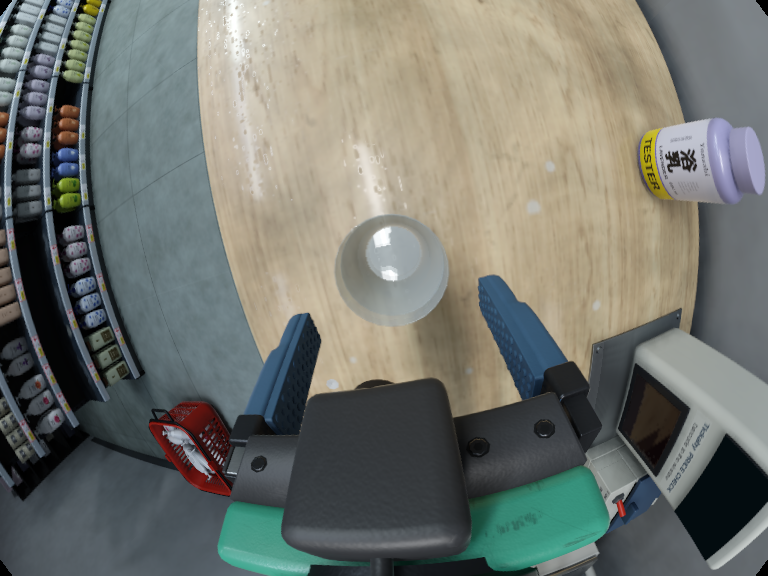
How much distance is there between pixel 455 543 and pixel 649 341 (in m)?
0.408

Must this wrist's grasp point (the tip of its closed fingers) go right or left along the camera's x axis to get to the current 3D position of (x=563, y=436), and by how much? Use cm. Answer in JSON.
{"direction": "right", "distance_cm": 3.1}

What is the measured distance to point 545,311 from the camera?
26.2 cm

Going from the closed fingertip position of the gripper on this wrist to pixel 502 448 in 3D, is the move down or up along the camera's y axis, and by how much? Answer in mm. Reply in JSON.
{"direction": "down", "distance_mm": 21}

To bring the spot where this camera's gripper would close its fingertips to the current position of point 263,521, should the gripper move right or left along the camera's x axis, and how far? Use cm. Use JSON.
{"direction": "left", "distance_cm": 3.0}

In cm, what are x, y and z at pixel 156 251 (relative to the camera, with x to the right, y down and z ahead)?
(-124.5, -20.0, 119.3)

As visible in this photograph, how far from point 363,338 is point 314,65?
0.279 m

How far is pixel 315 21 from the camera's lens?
194 mm

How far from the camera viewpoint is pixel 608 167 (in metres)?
0.217

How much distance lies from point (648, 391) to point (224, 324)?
1.545 m

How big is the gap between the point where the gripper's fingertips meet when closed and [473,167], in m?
0.175

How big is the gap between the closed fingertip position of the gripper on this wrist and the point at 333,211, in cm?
15.4

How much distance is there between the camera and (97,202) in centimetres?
112.9

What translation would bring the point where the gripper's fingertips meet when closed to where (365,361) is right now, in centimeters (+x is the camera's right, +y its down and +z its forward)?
(-2.4, 6.6, 15.9)

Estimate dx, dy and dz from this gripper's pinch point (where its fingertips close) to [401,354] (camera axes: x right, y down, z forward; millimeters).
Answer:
(13, 57, 155)

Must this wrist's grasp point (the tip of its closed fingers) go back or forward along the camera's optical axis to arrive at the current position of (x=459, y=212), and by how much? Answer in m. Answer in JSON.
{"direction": "forward", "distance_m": 0.115}

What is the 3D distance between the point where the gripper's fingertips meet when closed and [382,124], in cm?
18.5

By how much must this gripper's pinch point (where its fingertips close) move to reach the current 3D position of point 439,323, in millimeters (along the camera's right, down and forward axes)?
(49, 24, 144)

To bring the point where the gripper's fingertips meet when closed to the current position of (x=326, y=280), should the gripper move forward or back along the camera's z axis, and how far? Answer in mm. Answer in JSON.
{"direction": "forward", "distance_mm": 139}

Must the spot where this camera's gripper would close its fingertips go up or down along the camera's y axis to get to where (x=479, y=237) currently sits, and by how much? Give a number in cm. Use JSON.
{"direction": "up", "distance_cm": 5.7}
